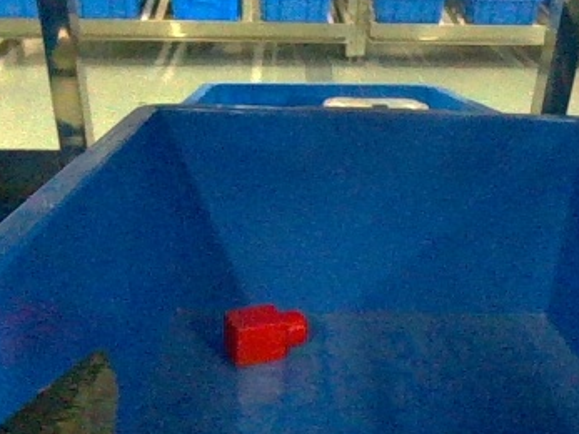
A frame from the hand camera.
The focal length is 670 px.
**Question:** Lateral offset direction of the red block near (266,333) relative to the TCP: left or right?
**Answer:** Left

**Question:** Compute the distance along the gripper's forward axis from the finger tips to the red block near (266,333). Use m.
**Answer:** 0.297 m

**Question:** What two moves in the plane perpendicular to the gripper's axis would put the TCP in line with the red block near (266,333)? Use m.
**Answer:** 0.050 m left, then 0.236 m down

